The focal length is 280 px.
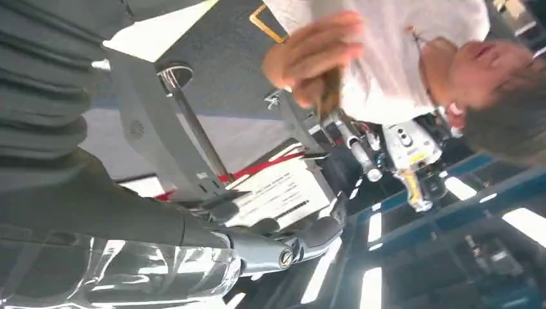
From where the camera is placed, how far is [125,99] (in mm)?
1278

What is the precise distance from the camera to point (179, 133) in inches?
51.73

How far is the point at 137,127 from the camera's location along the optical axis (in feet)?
4.156

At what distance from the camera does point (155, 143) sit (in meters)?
1.235

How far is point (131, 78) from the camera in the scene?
1266 mm

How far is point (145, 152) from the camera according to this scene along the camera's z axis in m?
1.272

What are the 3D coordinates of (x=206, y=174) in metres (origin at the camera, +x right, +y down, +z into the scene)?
(-0.311, 0.085, 1.293)

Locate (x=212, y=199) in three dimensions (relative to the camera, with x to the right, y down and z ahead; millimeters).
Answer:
(-269, 189, 1235)

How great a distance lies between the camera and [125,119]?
4.247 feet

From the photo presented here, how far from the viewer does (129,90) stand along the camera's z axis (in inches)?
49.74

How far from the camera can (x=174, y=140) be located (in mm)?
1270

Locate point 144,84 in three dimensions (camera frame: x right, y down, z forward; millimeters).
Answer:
(-609, -340, 1310)
